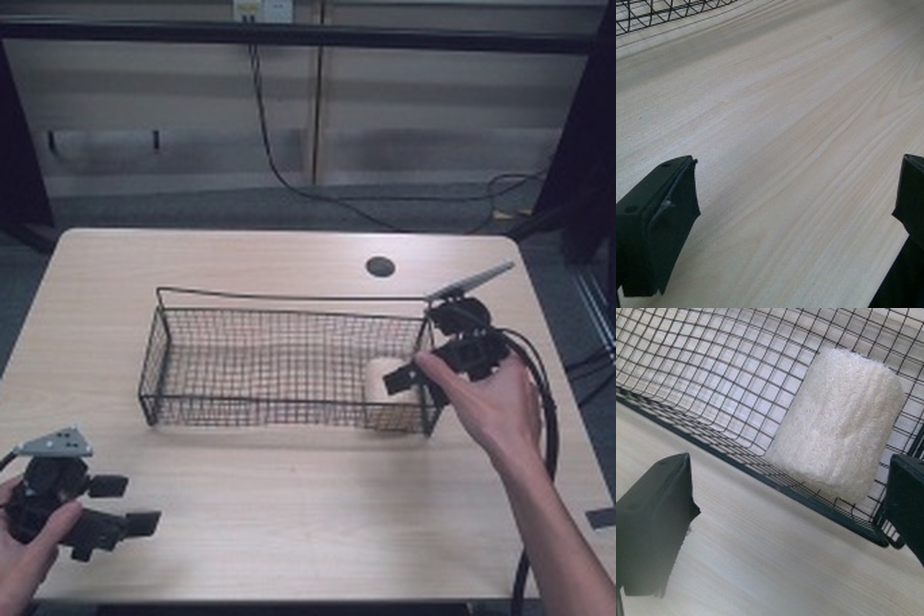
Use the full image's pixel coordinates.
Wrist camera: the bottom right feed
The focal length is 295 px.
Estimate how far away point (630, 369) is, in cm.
28.5
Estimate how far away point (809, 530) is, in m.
0.217
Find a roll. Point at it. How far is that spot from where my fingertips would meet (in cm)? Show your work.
Where the fingertips would meet: at (786, 470), depth ≈ 11.2 cm
Roll: at (839, 434), depth ≈ 15.6 cm
Forward = object depth − fingertip depth = 15.6 − 11.2 = 4.4 cm
Right of the fingertips ≈ 3.2 cm
Down from the fingertips ≈ -1.7 cm
Straight-line distance = √(forward² + right² + down²) = √(4.4² + 3.2² + (-1.7)²) = 5.7 cm
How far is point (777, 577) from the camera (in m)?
0.218
